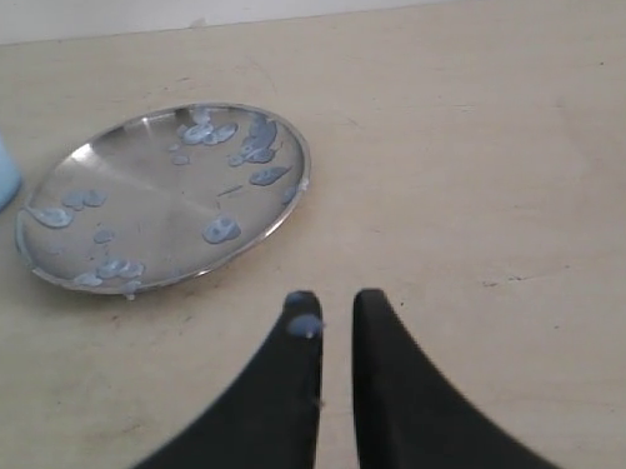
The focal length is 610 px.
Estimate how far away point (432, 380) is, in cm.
8.5
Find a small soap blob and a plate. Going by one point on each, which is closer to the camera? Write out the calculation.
Small soap blob: pixel (306, 325), depth ≈ 10.1 cm
Plate: pixel (173, 193), depth ≈ 42.1 cm
Depths: 10.1 < 42.1
Closer to the camera: small soap blob
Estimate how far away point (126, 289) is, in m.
0.341
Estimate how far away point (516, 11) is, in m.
0.605
